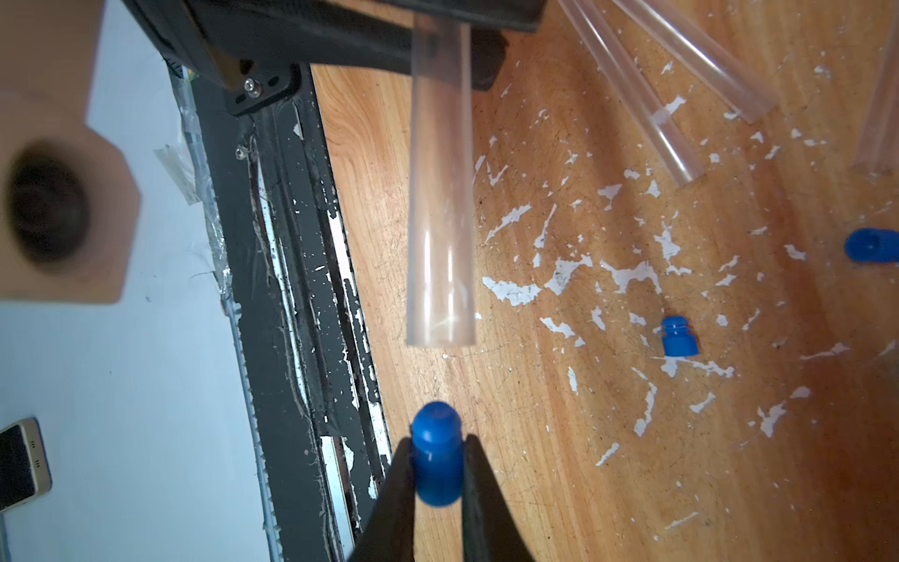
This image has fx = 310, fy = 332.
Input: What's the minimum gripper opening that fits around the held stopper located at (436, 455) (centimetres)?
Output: It's about 1.3 cm across.
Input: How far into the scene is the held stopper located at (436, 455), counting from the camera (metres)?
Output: About 0.078 m.
